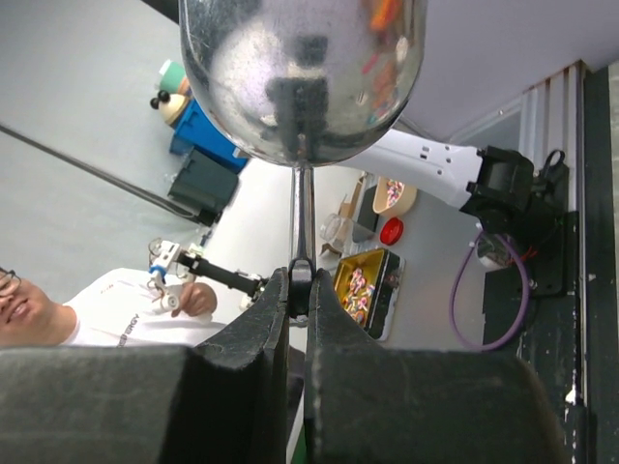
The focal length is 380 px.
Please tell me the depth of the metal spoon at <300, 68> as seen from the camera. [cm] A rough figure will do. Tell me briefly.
Roughly 10 cm from the viewpoint.
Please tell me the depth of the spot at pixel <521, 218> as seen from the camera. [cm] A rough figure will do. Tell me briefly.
Roughly 46 cm from the viewpoint.
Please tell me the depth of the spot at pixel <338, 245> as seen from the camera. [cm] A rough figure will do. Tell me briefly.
Roughly 100 cm from the viewpoint.
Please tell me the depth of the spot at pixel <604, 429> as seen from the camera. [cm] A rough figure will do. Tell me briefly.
Roughly 37 cm from the viewpoint.
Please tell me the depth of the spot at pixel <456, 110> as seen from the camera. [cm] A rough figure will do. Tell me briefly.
Roughly 76 cm from the viewpoint.
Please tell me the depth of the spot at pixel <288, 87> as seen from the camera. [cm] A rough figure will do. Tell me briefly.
Roughly 10 cm from the viewpoint.
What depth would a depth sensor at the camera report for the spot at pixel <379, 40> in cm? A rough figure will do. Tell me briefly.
Around 10 cm.
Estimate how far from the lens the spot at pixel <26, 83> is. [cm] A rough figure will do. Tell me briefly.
About 224 cm.
